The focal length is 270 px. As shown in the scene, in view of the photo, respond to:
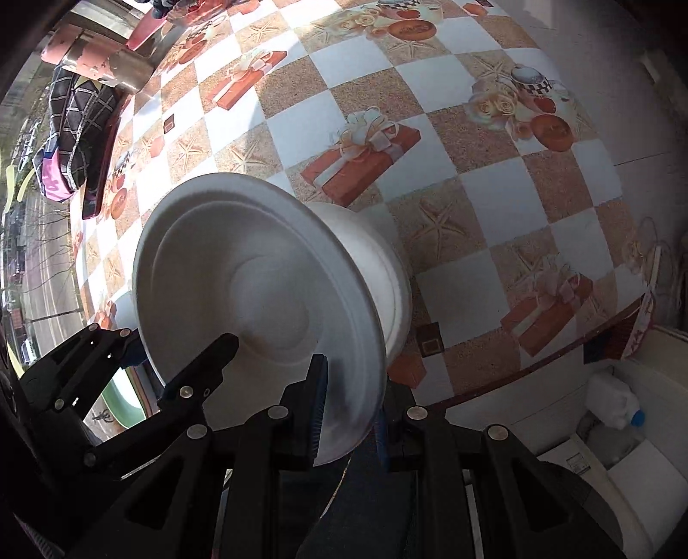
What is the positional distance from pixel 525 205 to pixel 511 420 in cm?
97.8

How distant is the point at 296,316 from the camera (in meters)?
0.150

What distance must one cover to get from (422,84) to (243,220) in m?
0.227

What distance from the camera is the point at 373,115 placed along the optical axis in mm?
210

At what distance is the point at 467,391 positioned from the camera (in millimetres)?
223

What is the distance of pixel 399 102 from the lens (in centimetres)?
20.4

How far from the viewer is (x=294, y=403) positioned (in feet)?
0.285

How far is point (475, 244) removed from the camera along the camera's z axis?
20.9 centimetres

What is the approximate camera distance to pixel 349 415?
0.326 ft

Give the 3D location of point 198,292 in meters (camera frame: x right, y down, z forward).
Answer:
(-0.092, 0.000, 0.147)

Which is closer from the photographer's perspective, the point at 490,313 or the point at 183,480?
the point at 183,480

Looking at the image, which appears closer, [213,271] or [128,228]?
[213,271]

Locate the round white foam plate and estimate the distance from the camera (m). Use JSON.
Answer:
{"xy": [258, 293], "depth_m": 0.150}

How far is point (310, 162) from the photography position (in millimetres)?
226

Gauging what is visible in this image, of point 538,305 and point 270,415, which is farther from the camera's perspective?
point 538,305

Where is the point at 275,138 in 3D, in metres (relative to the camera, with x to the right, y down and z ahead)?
(-0.072, -0.156, 0.229)

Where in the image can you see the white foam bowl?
(387, 275)

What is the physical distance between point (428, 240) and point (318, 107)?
17.1 cm

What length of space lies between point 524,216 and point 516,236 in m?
0.022
